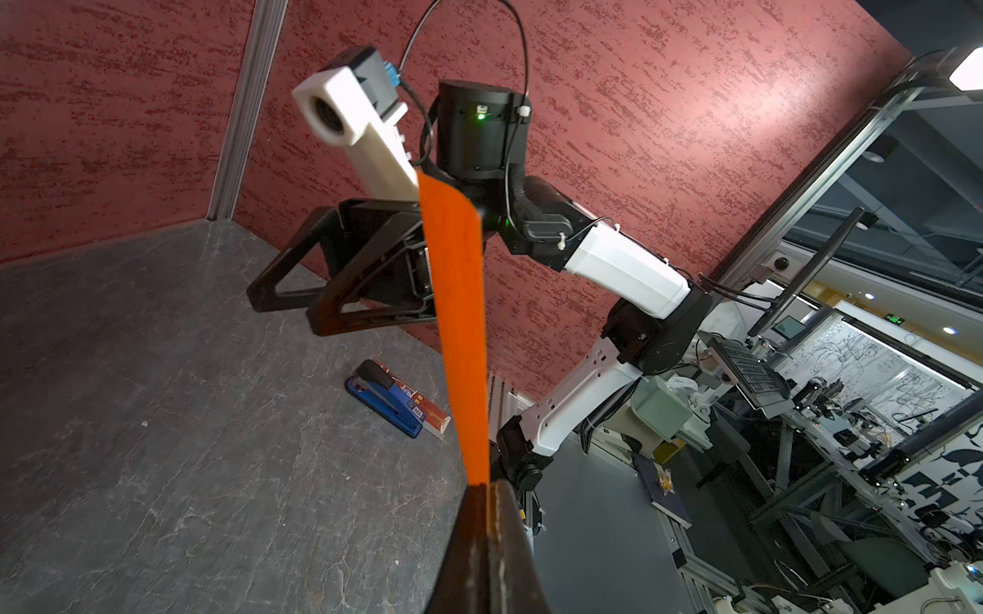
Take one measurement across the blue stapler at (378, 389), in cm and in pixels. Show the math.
True span: about 14.4 cm
Edge pixels: (355, 372), (422, 423)
Apparent span = sqrt((422 - 355)^2 + (423 - 372)^2) = 84 px
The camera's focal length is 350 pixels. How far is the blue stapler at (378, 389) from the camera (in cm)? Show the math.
Depth = focal length * true span / apparent span = 350 * 14.4 / 84 = 60.0 cm
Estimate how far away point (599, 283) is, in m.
0.38
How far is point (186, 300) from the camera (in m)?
0.57
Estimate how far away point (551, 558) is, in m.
0.58
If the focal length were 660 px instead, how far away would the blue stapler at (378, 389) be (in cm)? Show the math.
Depth = focal length * true span / apparent span = 660 * 14.4 / 84 = 113.1 cm
